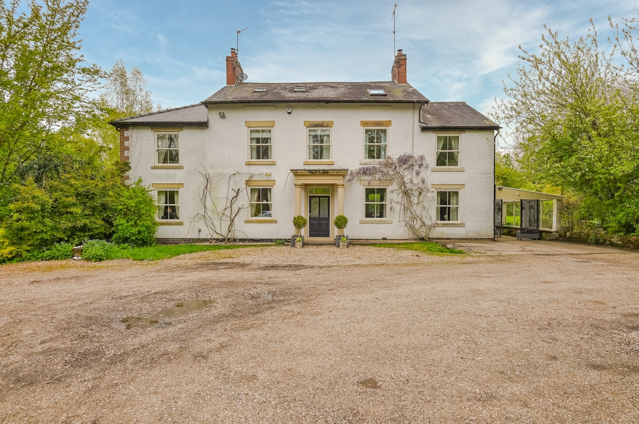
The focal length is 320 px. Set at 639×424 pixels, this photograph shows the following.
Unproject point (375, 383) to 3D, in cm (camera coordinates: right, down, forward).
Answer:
(60, 182, 342)

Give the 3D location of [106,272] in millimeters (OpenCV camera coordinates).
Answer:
(-6258, 1770, 9477)

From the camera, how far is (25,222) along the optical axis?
11.1 meters

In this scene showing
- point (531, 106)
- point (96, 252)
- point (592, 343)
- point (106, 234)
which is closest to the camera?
point (592, 343)

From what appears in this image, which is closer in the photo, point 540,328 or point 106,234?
point 540,328

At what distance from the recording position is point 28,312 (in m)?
5.76

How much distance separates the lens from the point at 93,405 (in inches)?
120

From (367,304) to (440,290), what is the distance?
2054mm

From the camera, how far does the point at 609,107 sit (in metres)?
13.7

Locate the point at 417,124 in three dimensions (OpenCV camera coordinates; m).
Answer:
(5.12, -4.57, 16.88)

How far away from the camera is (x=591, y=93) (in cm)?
1486

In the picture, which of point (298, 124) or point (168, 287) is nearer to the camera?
point (168, 287)

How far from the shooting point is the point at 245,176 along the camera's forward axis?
16.9 metres

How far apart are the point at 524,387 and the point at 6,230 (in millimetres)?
14999

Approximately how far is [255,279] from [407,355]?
531 centimetres

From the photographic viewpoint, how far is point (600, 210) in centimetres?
1541

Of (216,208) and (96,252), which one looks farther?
(216,208)

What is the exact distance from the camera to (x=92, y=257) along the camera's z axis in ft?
36.7

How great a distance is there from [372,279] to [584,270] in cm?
651

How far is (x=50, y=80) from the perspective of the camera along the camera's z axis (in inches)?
541

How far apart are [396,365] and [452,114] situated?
57.9ft

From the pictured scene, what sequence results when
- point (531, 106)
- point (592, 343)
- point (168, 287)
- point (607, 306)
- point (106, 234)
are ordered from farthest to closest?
point (531, 106)
point (106, 234)
point (168, 287)
point (607, 306)
point (592, 343)

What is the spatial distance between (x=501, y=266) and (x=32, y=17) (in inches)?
790
